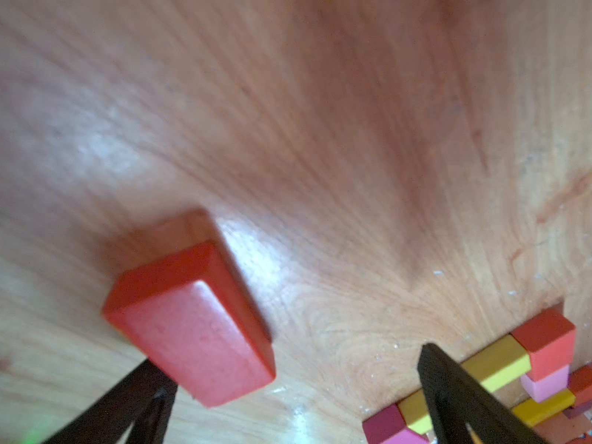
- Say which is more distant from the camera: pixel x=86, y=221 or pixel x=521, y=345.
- Farther: pixel x=521, y=345
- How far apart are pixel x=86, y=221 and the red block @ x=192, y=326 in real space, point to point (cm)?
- Around 3.8cm, point to point.
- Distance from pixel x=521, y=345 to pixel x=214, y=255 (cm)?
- That's roughly 20.2cm.
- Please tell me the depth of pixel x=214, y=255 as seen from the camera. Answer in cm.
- 7.3cm or so.
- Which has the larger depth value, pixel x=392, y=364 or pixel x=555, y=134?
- I think pixel x=392, y=364.
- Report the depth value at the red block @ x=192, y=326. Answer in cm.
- That's 7.1cm.
